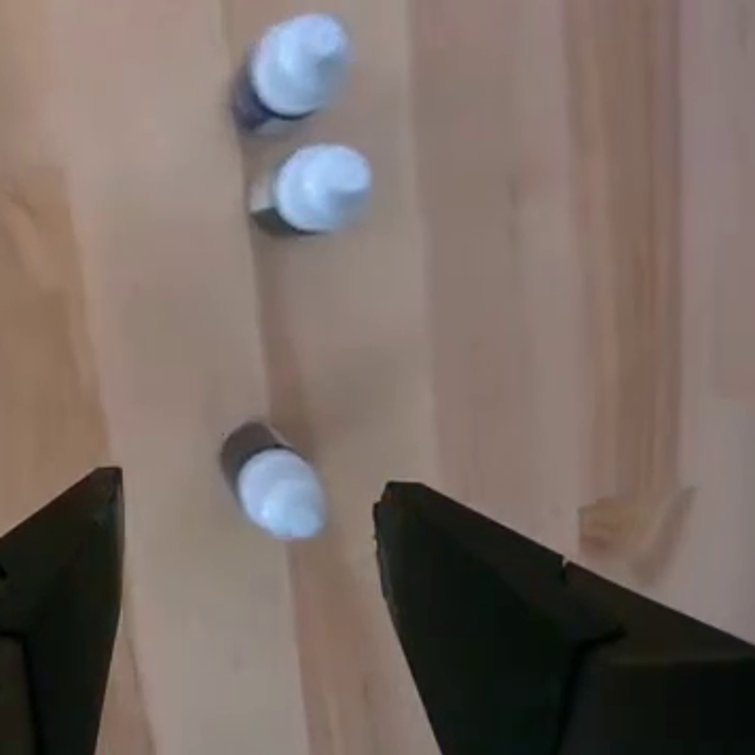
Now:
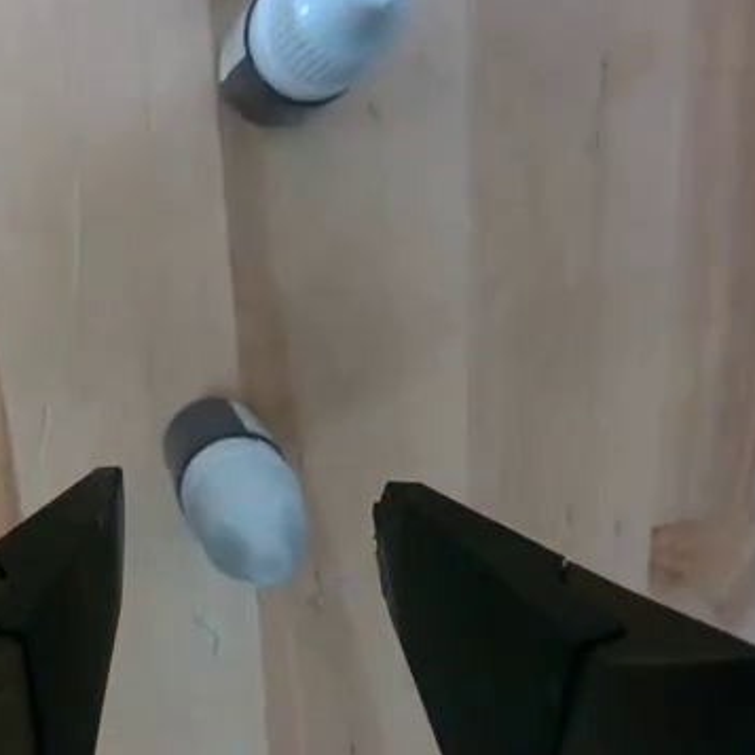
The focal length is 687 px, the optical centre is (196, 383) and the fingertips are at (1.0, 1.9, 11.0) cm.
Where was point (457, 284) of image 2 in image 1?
[422, 336]
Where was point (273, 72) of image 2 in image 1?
[291, 219]
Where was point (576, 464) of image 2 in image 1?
[518, 460]
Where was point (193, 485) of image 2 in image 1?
[244, 485]
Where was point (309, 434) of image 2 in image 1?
[322, 446]
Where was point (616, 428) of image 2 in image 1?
[545, 433]
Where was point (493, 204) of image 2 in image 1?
[443, 281]
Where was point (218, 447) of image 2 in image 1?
[260, 457]
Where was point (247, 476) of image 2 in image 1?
[281, 476]
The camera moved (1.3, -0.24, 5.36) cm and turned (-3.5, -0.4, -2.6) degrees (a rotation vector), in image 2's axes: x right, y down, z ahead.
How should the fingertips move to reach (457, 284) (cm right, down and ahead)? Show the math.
In image 1: (422, 336)
Lens distortion: small
Without the rotation = (422, 336) rotated by (3.5, 0.4, 2.6) degrees = (431, 304)
Disparity in x = 431 - 457 = -26 px
Pixels from centre = 431 - 196 = 235 px
Depth = (focal length * move right - pixels from centre * move ahead) / disparity = (687 * 1.3 - 235 * 5.36) / (-26) = (893.1 - 1259.6) / (-26) = -366.5 / (-26) = 14.1 cm
Right of the camera = (x - centre x) * depth / focal length = (457 - 196) * 14.1 / 687 = 5.4 cm
Down from the camera = (y - centre y) * depth / focal length = (284 - 383) * 14.1 / 687 = -2.0 cm
From the fingertips = (right, down, depth) - fingertips = (5.4, -2.0, 14.1) - (1.0, 1.9, 11.0) = (4.4, -3.9, 3.1) cm
Between the fingers? no
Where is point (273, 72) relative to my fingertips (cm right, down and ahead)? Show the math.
In image 1: (291, 219)
Lens distortion: small
Without the rotation = (291, 219) rotated by (3.5, 0.4, 2.6) degrees = (306, 178)
Disparity in y = 178 - 72 = 106 px
Pixels from centre = 178 - 383 = -205 px
Depth = (focal length * move down - pixels from centre * move ahead) / disparity = (687 * (-0.24) - (-205) * 5.36) / 106 = (-164.88 - (-1098.8)) / 106 = 933.92 / 106 = 8.8 cm
Right of the camera = (x - centre x) * depth / focal length = (273 - 196) * 8.8 / 687 = 1.0 cm
Down from the camera = (y - centre y) * depth / focal length = (72 - 383) * 8.8 / 687 = -4.0 cm
From the fingertips = (right, down, depth) - fingertips = (1.0, -4.0, 8.8) - (1.0, 1.9, 11.0) = (0.0, -5.9, -2.2) cm
Between the fingers? no
